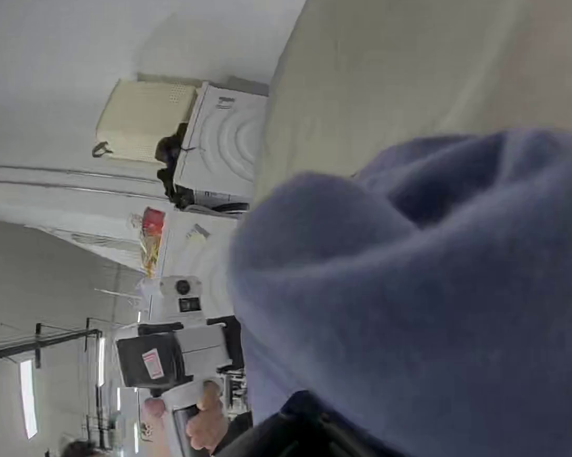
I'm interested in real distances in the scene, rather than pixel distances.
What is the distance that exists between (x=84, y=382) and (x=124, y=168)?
12.002ft

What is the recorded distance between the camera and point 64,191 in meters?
1.885

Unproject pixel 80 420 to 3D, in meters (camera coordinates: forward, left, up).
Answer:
(3.284, 3.358, -2.832)

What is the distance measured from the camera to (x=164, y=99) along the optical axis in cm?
137.2

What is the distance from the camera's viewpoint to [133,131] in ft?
4.246

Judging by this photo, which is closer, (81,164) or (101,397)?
(81,164)

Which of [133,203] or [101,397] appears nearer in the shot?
[133,203]

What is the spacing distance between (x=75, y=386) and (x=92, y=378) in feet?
1.192

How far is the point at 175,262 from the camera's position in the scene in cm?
111.4

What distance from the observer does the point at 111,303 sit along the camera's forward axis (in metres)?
4.130

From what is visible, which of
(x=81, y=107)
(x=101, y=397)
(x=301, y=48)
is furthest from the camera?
(x=101, y=397)

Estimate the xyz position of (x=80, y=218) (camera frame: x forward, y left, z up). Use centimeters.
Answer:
(203.1, 163.7, 12.6)

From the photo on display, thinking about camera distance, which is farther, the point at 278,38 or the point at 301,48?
the point at 278,38

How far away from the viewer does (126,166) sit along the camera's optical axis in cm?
201.7

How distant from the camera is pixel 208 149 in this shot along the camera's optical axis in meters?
1.258

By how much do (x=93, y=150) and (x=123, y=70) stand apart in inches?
18.91

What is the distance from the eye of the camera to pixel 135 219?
3.927ft

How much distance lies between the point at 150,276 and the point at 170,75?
3.502ft

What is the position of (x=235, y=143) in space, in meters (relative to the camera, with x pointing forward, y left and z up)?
(1.292, 0.228, 0.379)

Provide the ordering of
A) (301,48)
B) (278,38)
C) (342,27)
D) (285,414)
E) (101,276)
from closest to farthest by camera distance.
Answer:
1. (285,414)
2. (342,27)
3. (301,48)
4. (278,38)
5. (101,276)

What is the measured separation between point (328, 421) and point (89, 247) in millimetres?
3601

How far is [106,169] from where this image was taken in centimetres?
198.7

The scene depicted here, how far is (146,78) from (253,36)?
699 millimetres
